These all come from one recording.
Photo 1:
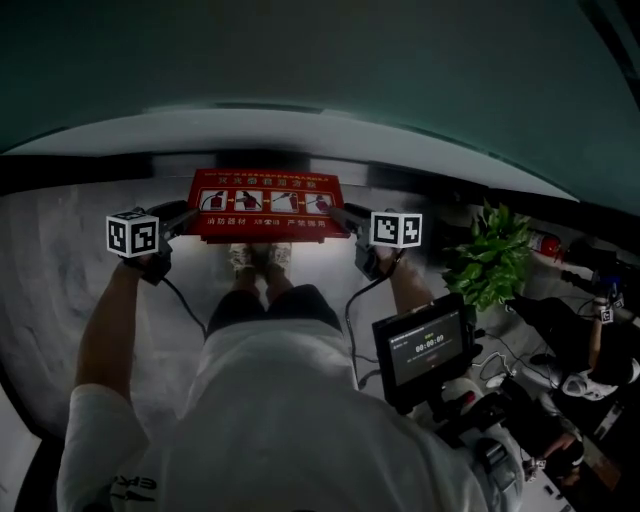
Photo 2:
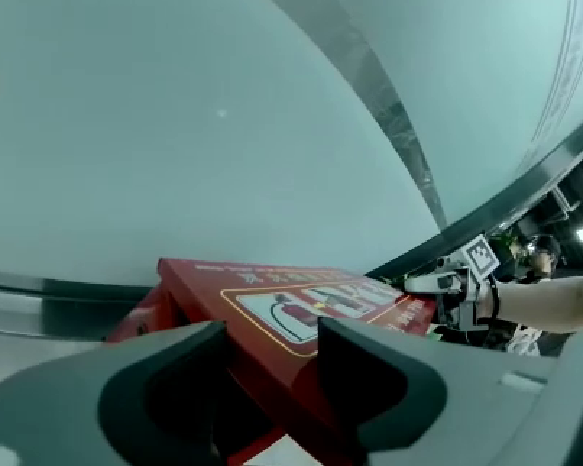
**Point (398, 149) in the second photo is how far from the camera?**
33.3 cm.

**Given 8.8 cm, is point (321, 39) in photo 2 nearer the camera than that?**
No.

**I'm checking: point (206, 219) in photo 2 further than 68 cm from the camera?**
No.

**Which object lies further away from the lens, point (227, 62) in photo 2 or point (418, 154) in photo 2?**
Point (418, 154) in photo 2.

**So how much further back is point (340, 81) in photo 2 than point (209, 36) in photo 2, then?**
7.5 cm.

